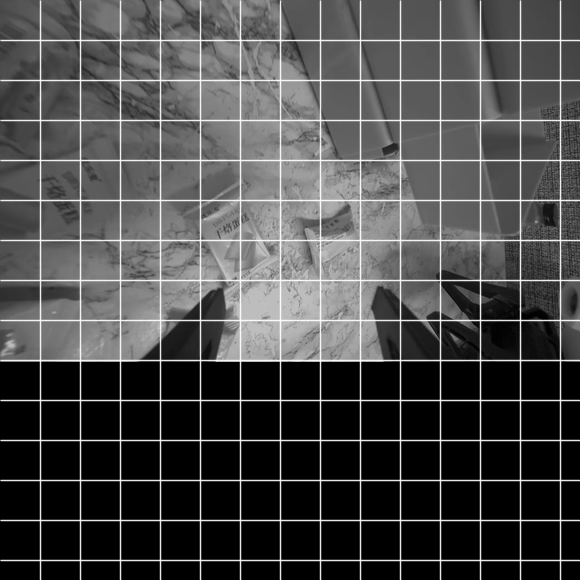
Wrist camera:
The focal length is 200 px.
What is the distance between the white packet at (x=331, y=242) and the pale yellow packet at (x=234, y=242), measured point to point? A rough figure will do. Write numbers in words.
four inches

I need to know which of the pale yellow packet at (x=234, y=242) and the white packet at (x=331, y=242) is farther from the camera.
the white packet

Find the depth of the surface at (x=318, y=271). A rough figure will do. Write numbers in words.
eight inches

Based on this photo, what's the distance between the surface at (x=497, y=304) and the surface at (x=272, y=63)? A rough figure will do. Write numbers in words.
fourteen inches

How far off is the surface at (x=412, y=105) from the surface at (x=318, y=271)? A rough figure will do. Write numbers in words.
six inches

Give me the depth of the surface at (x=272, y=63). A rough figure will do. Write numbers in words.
eight inches

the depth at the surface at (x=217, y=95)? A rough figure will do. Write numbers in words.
seven inches

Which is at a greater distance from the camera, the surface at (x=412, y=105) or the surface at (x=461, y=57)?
the surface at (x=412, y=105)

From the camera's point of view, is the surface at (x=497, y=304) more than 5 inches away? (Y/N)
Y

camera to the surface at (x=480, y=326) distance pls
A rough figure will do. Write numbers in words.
ten inches

